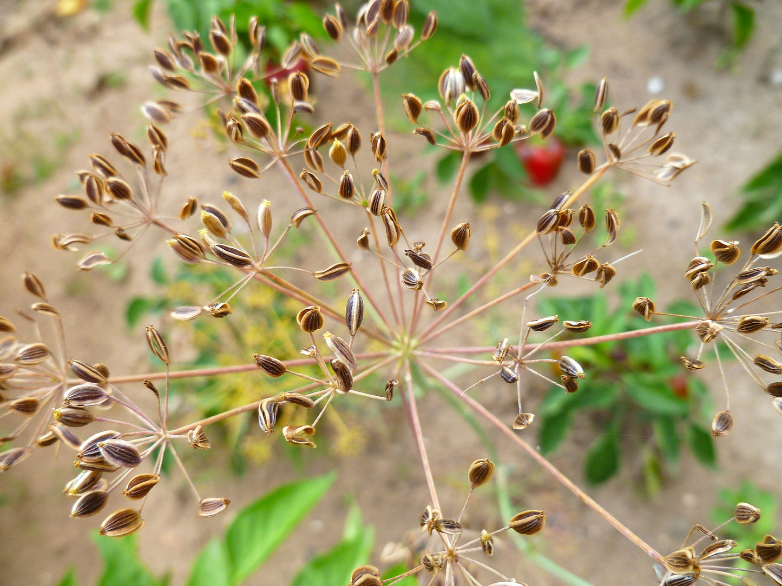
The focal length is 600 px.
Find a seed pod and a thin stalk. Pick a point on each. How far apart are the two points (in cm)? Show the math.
Seed pod: pixel (354, 312), depth ≈ 6.2 cm
Thin stalk: pixel (546, 465), depth ≈ 6.3 cm
Offset in the image plane ≈ 2.6 cm
Depth offset = 6.3 - 6.2 = 0.1 cm
Distance = sqrt(offset in the image plane^2 + depth offset^2) = sqrt(2.6^2 + 0.1^2) = 2.6 cm
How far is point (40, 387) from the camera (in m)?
0.071
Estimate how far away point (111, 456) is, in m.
0.059
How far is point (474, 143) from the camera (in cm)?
6.9
